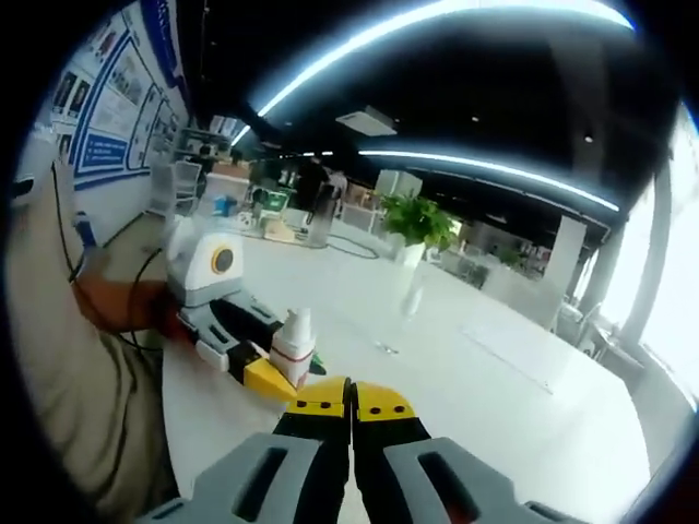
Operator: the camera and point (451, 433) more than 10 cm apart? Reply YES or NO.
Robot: YES
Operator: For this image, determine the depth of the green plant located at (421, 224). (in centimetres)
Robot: 89 cm
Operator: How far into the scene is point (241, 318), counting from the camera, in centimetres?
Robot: 21 cm
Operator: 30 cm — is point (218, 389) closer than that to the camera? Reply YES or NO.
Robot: YES
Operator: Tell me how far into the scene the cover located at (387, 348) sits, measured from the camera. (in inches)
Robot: 14 in
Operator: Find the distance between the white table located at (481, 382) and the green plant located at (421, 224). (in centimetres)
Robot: 68 cm
